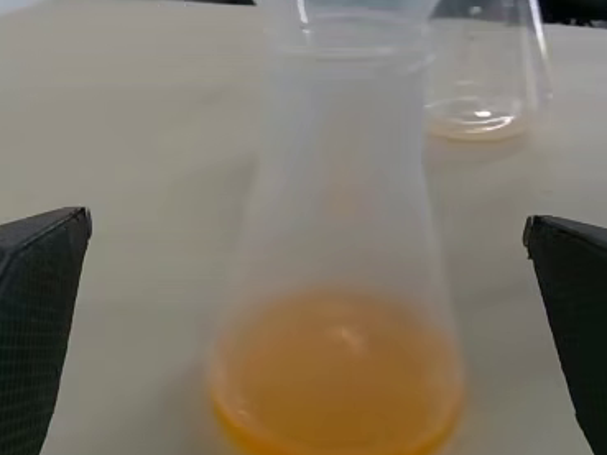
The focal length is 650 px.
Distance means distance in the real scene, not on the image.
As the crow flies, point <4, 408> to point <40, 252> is 0.019 m.
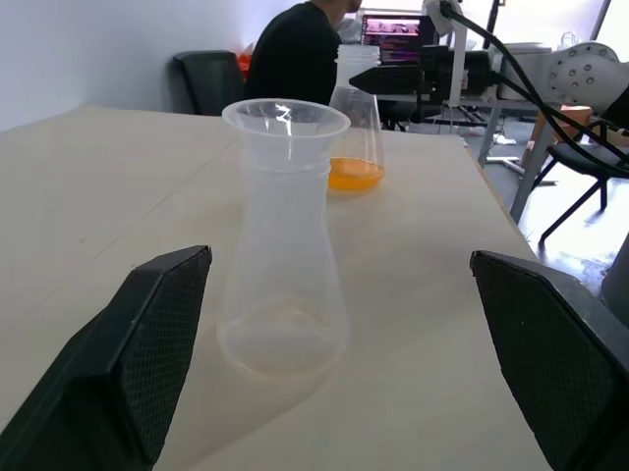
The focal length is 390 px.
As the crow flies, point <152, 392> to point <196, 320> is 0.025 m.
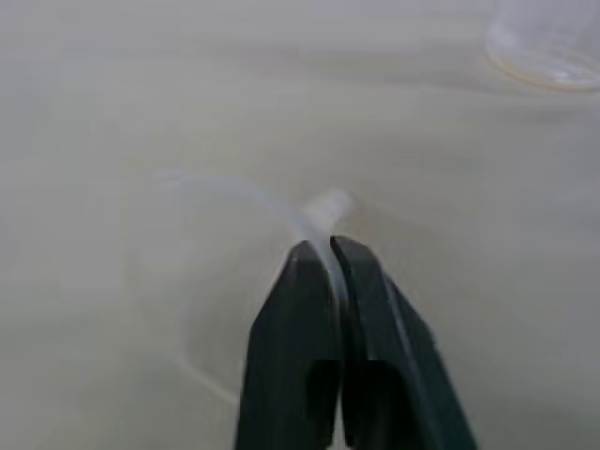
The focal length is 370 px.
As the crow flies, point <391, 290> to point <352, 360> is 0.016 m.
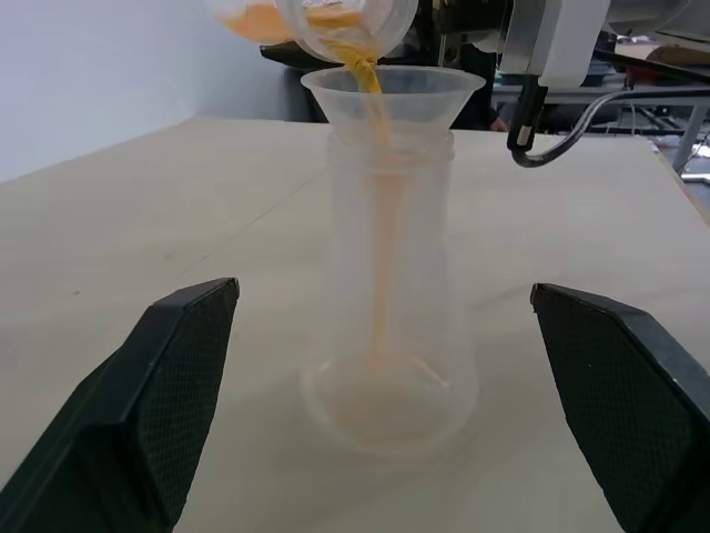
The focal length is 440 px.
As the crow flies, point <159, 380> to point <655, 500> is 0.074 m.
